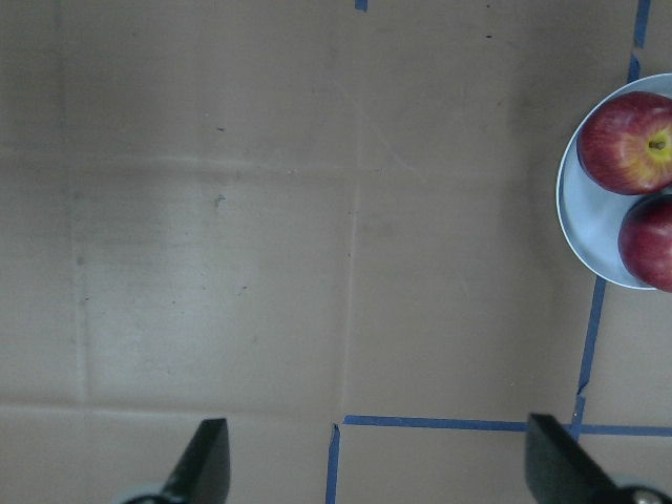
Question: Side offset from my fingertips to the apple at column 624, row 144 (centimetres)? Format: JSON Positive means right.
Answer: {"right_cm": 19.6}

Question: In the wrist cam, what up/down offset separates the end effector's pointing axis from the apple at column 624, row 144 (centimetres)? Format: JSON Use signs: + is up.
Answer: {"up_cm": 11.7}

Question: Would the gripper still be short of the apple at column 624, row 144 after advancing 40 cm in the direction it points? Format: JSON
Answer: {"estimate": false}

